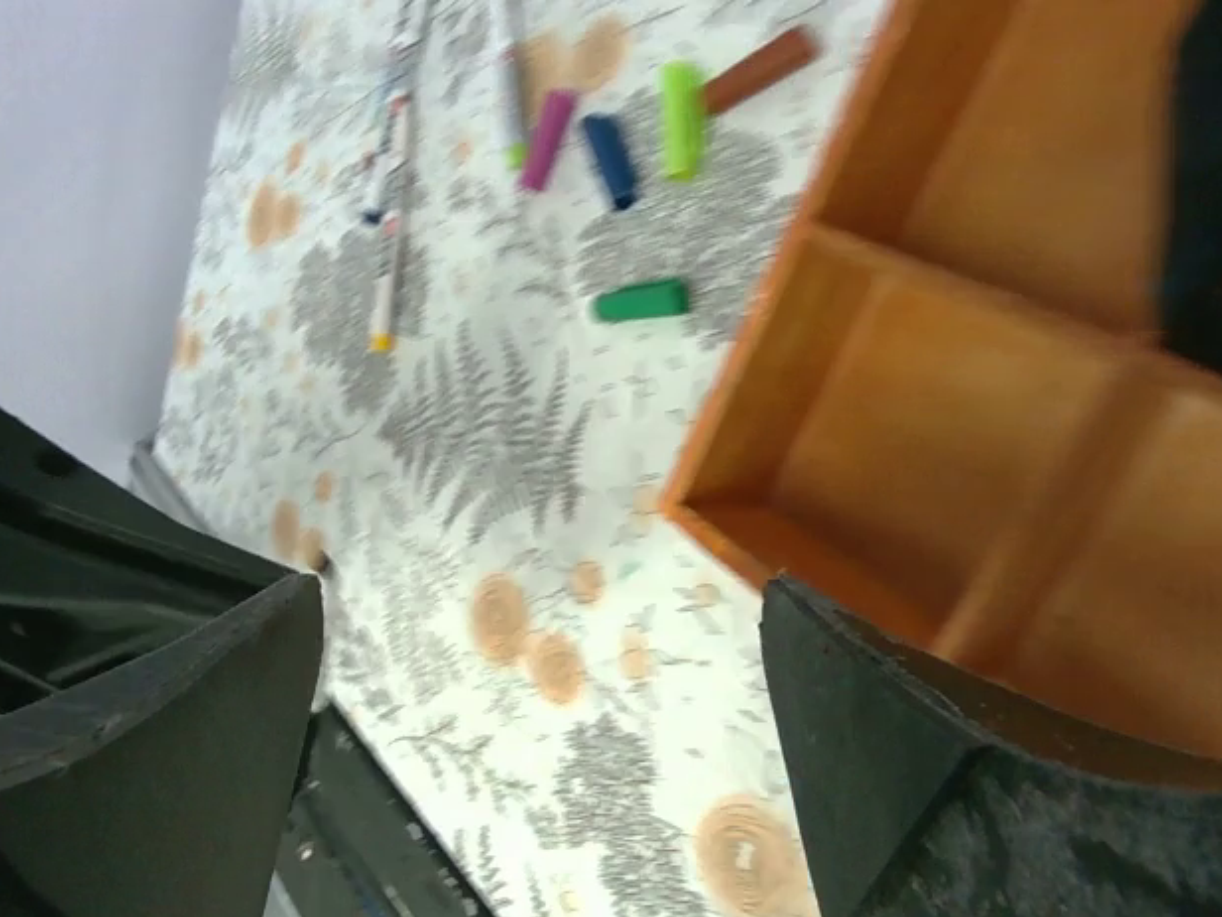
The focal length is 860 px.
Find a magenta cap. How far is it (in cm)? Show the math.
Location: (548, 139)
Opposite edges: (528, 190), (563, 91)
Size in pixels = sqrt((563 - 528)**2 + (190 - 91)**2) = 105 px
Actual size ~ 4.2 cm
Depth = focal length * actual size / size in pixels = 860 * 4.2 / 105 = 34.4 cm
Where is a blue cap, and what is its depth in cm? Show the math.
Location: (610, 161)
Opposite edges: (595, 114), (629, 208)
Size in pixels = sqrt((629 - 595)**2 + (208 - 114)**2) = 100 px
Actual size ~ 4.1 cm
Depth = focal length * actual size / size in pixels = 860 * 4.1 / 100 = 35.3 cm
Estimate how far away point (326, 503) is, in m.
0.500
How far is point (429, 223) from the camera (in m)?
0.433
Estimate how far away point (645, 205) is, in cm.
32.6
